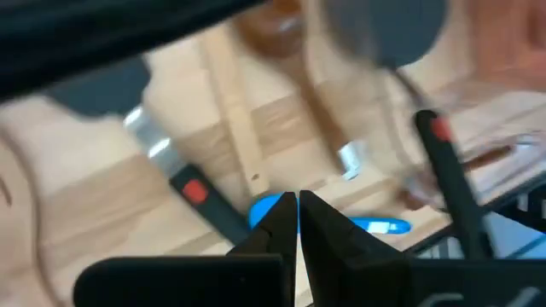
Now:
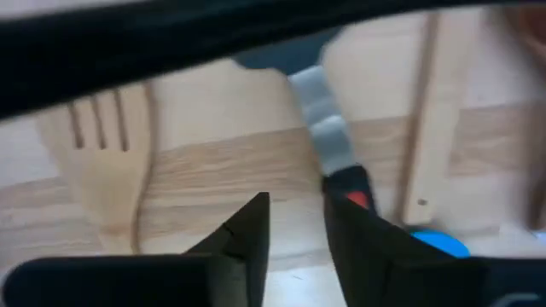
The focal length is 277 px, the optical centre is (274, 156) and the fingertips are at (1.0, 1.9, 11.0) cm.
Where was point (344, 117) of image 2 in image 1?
[173, 135]
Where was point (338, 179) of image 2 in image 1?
[177, 180]
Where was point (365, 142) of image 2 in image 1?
[202, 147]
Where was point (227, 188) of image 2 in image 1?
[107, 211]
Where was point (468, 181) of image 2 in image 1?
[285, 153]
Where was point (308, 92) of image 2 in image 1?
[139, 125]
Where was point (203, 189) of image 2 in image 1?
[89, 216]
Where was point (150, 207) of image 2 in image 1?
[50, 243]
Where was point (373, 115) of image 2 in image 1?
[198, 127]
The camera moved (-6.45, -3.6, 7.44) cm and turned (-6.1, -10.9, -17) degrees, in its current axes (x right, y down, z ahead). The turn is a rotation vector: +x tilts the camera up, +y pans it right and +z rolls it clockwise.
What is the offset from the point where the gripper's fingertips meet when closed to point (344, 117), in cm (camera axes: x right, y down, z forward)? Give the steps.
Same point in image 1: (173, 135)
Lens distortion: small
Without the rotation = (173, 135) rotated by (6.1, 10.9, 17) degrees = (242, 87)
Disparity in x = 242 - 344 = -102 px
Pixels from centre = 242 - 274 = -32 px
Depth = (focal length × move right - pixels from centre × move ahead) / disparity = (277 × (-6.45) - (-32) × 7.44) / (-102) = (-1786.65 - (-238.08)) / (-102) = -1548.57 / (-102) = 15.2 cm
Right of the camera = (x - centre x) × depth / focal length = (344 - 274) × 15.2 / 277 = 3.8 cm
Down from the camera = (y - centre y) × depth / focal length = (117 - 156) × 15.2 / 277 = -2.1 cm
Offset = (right, down, depth) - fingertips = (3.8, -2.1, 15.2) - (1.0, 1.9, 11.0) = (2.8, -4.0, 4.2) cm
Between the fingers? no
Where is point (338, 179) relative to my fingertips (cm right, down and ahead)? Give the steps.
Same point in image 1: (177, 180)
Lens distortion: small
Without the rotation = (177, 180) rotated by (6.1, 10.9, 17) degrees = (234, 130)
Disparity in x = 234 - 338 = -104 px
Pixels from centre = 234 - 274 = -40 px
Depth = (focal length × move right - pixels from centre × move ahead) / disparity = (277 × (-6.45) - (-40) × 7.44) / (-104) = (-1786.65 - (-297.6)) / (-104) = -1489.05 / (-104) = 14.3 cm
Right of the camera = (x - centre x) × depth / focal length = (338 - 274) × 14.3 / 277 = 3.3 cm
Down from the camera = (y - centre y) × depth / focal length = (179 - 156) × 14.3 / 277 = 1.2 cm
Offset = (right, down, depth) - fingertips = (3.3, 1.2, 14.3) - (1.0, 1.9, 11.0) = (2.3, -0.7, 3.3) cm
Between the fingers? no
